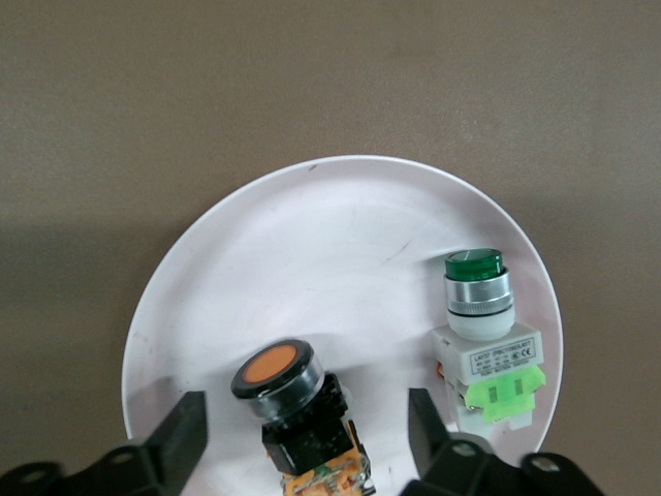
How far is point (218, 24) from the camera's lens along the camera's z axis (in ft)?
0.503

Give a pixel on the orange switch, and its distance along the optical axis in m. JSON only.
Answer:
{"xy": [294, 401], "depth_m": 0.147}

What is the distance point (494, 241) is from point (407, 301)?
4.6 cm

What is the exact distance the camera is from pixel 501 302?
16.1 centimetres

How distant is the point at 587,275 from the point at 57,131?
0.240 metres

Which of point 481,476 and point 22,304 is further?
point 22,304

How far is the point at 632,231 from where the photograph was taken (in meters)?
0.197

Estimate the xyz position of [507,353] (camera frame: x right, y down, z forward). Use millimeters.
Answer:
(71, 41, 162)

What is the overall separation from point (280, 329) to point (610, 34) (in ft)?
0.654

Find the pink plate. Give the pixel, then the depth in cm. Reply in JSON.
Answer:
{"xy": [311, 238], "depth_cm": 16.8}

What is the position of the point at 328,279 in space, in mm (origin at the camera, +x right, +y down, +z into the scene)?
(-2, 12, 172)

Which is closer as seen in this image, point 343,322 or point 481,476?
point 481,476

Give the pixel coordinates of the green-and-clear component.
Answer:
[482, 335]

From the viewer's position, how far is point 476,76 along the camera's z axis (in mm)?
173

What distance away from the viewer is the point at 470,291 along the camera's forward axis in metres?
0.161

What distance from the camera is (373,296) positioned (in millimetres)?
177

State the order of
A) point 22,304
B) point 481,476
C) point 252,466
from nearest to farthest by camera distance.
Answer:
point 481,476
point 22,304
point 252,466

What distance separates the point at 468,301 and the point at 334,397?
0.067 meters

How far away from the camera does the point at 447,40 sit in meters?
0.169

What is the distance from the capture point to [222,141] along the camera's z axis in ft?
0.522
